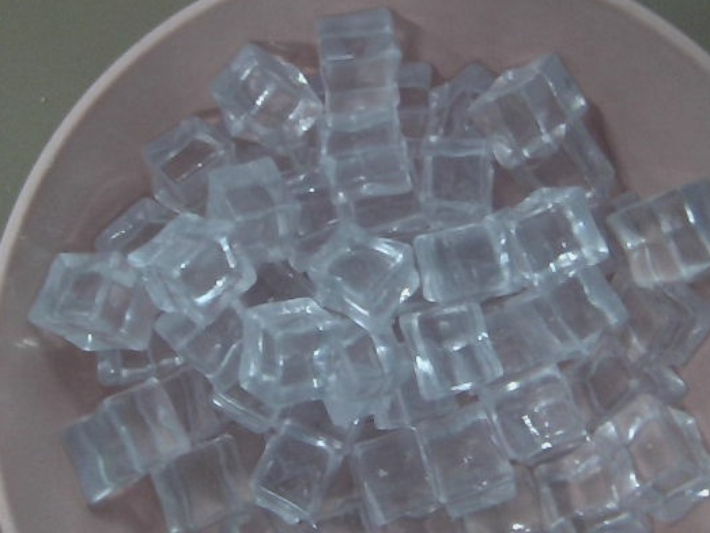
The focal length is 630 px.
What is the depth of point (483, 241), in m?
0.194
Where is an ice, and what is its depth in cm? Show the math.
Location: (675, 234)
Edges: (657, 195), (695, 280)
Apparent size = sqrt((695 - 657)^2 + (280 - 195)^2) = 93 px
Actual size: about 2.7 cm
Distance = focal length * actual size / apparent size = 630 * 2.7 / 93 = 18.3 cm
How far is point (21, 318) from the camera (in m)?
0.169
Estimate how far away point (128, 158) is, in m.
0.185
